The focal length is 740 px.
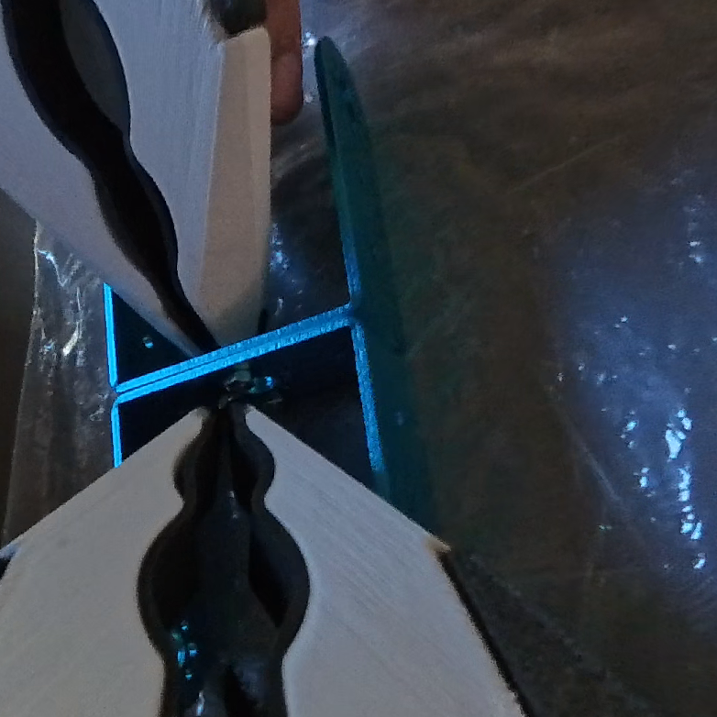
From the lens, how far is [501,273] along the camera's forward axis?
6.06 inches

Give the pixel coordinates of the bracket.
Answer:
[173, 365]

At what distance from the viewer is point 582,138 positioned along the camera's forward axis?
157 millimetres

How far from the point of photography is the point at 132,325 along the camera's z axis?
16.1 centimetres

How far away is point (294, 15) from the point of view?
0.504 ft

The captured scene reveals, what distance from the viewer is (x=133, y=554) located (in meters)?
0.09

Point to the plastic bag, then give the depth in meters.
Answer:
(592, 179), 0.154 meters

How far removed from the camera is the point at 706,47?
0.15 m

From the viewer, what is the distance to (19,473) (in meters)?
0.18

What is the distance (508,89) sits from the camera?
16.7 centimetres

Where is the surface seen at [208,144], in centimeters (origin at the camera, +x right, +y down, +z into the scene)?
(-2.7, -3.5, 12.9)
